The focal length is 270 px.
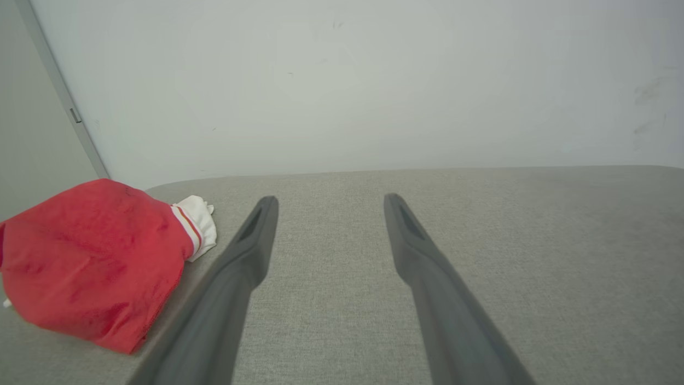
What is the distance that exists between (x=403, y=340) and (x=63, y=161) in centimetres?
83.9

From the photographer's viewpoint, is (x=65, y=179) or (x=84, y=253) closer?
(x=84, y=253)

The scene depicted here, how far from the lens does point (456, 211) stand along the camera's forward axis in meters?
0.357

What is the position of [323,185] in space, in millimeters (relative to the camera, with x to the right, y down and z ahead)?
(-31, -13, 454)

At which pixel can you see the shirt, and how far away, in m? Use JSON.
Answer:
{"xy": [92, 263], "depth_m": 0.235}

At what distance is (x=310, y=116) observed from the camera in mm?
640

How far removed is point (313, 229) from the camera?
0.339 meters

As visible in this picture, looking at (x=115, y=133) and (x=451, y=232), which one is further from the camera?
(x=115, y=133)

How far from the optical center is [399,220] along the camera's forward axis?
0.090m

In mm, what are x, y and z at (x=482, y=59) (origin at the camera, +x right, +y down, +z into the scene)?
(311, -293, 571)

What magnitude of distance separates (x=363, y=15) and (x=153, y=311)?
0.599m

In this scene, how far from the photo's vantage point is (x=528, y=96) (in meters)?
0.605

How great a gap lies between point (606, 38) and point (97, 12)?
1114 millimetres

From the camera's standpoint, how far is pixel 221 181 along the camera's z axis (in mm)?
501

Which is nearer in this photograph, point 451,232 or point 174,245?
point 174,245

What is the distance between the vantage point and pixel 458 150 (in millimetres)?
673

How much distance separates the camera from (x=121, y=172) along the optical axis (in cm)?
73.5

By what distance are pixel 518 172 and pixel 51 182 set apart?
3.225 feet
